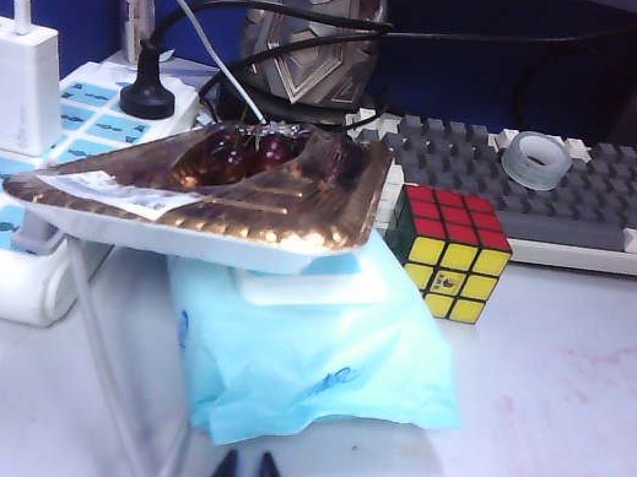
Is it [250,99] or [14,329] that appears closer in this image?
[14,329]

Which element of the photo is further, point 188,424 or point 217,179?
point 217,179

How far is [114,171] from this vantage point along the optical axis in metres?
0.24

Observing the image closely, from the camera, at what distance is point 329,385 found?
0.23m

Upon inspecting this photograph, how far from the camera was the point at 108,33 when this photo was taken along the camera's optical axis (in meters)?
0.52

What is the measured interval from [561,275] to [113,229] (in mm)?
328

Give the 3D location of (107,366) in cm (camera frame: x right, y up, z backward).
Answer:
(-8.8, -5.3, -23.1)

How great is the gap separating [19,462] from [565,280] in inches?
13.89

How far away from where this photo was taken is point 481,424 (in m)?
0.28

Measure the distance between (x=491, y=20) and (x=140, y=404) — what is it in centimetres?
46.7

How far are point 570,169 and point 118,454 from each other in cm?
38.9

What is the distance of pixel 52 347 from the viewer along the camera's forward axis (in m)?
0.27

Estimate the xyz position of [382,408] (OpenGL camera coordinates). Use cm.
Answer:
(2.8, -7.4, -24.4)

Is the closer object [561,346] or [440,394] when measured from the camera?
[440,394]

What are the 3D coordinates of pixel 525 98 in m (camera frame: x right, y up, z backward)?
(0.210, 0.142, -0.572)

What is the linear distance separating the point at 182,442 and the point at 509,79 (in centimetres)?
47.7

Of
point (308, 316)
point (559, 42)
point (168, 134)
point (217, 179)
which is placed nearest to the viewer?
point (308, 316)

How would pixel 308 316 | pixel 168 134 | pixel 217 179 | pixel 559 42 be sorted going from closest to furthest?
1. pixel 308 316
2. pixel 217 179
3. pixel 168 134
4. pixel 559 42

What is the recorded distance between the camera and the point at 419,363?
0.25 m

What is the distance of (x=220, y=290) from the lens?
24.4 cm

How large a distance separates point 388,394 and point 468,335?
4.27 inches

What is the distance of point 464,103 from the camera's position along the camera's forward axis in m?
0.58

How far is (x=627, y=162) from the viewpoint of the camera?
1.566 feet
